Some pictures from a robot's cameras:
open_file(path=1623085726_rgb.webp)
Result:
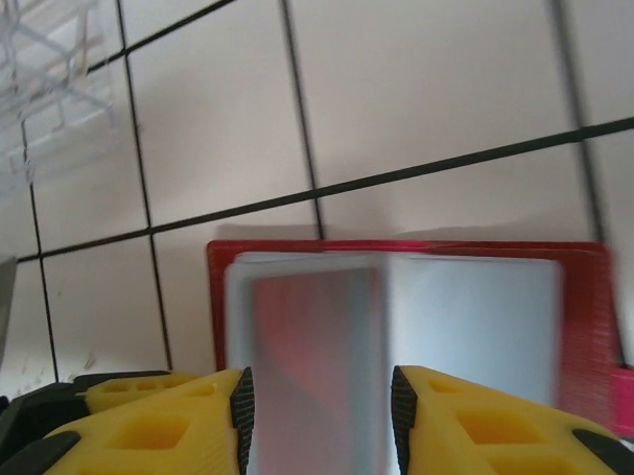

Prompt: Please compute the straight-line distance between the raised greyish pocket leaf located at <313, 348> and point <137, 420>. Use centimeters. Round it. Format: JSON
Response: {"result_cm": 11}

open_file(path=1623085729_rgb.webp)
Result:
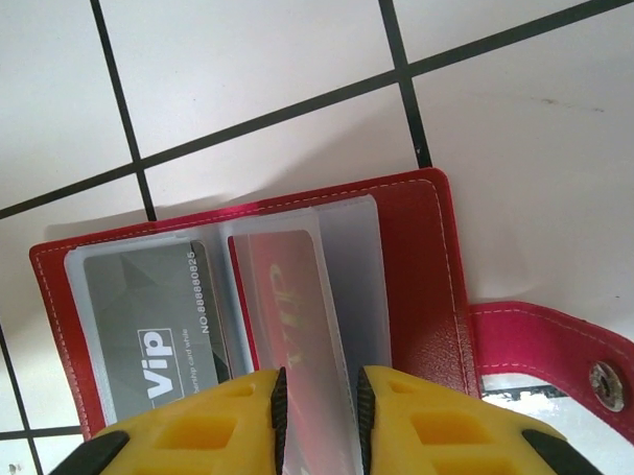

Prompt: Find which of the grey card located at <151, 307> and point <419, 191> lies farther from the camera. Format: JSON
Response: {"result": "grey card located at <151, 307>"}

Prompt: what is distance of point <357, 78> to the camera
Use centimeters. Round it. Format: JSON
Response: {"result_cm": 12}

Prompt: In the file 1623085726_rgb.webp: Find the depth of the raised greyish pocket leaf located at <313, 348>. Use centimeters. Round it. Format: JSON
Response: {"result_cm": 18}

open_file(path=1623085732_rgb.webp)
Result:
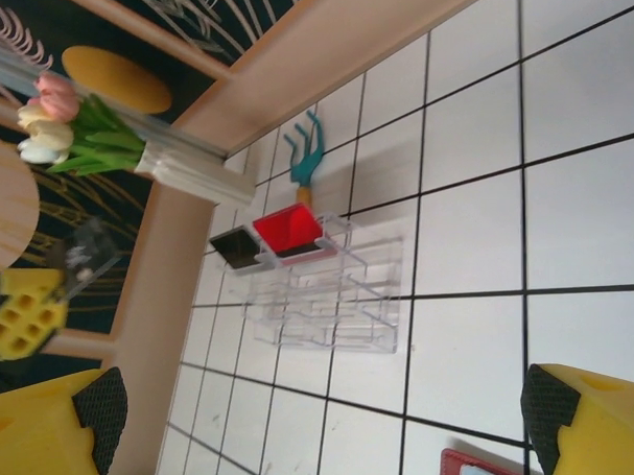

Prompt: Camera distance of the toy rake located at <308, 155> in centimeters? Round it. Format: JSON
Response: {"result_cm": 58}

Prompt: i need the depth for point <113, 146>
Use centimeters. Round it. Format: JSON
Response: {"result_cm": 55}

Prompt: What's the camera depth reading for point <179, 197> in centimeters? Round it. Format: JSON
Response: {"result_cm": 84}

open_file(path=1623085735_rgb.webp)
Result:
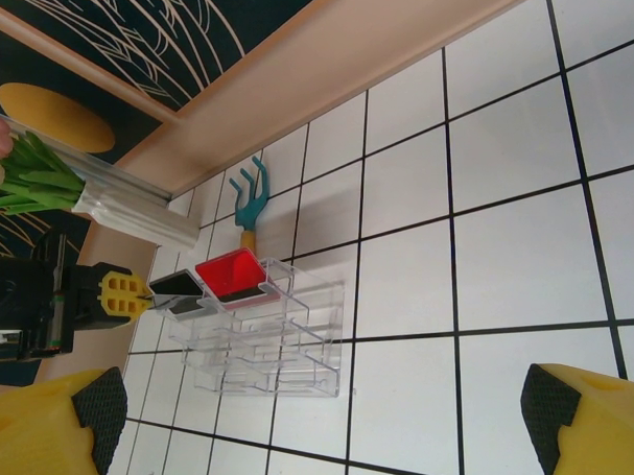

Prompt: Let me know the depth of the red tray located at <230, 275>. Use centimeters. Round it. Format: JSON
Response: {"result_cm": 38}

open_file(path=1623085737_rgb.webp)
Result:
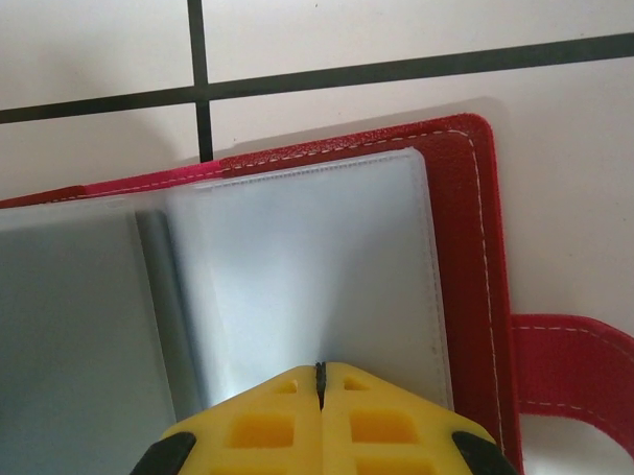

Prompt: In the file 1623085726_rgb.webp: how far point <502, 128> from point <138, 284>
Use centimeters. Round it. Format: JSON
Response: {"result_cm": 19}

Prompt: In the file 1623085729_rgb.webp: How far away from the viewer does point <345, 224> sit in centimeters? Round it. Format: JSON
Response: {"result_cm": 12}

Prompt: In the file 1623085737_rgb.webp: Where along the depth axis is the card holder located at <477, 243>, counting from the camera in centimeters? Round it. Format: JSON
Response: {"result_cm": 8}

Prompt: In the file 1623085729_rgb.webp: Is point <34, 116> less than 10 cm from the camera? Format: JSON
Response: {"result": false}

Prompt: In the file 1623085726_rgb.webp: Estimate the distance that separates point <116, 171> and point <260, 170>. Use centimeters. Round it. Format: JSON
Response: {"result_cm": 10}

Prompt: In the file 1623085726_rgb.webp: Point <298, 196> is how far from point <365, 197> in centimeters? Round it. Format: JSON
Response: {"result_cm": 3}

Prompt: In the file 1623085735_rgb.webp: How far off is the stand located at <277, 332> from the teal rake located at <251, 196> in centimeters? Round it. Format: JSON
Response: {"result_cm": 22}

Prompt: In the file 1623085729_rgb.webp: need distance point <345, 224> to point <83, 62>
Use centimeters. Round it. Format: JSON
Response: {"result_cm": 12}

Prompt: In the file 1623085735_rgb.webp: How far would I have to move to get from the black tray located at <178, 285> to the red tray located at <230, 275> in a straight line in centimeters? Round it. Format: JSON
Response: {"result_cm": 9}

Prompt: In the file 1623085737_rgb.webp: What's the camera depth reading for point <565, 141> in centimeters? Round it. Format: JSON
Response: {"result_cm": 8}

